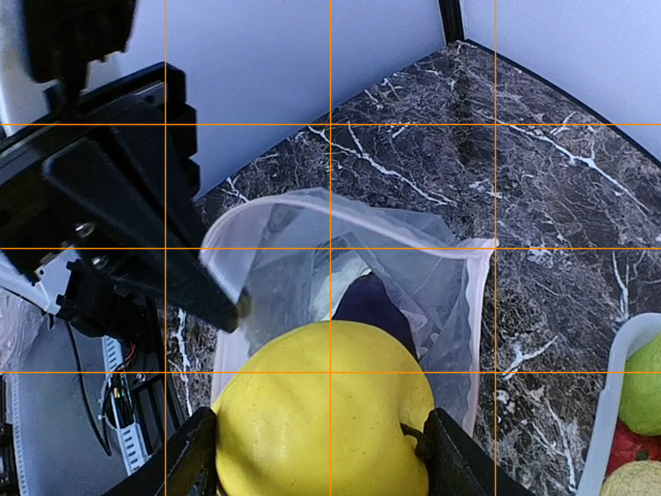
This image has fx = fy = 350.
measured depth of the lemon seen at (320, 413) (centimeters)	7.7
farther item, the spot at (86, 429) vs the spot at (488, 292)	spot at (86, 429)
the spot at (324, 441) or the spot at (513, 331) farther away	spot at (513, 331)
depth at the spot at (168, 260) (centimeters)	9.8
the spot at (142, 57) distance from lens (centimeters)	40.3
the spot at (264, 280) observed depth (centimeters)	11.4
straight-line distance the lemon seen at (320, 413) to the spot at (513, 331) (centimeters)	30.7
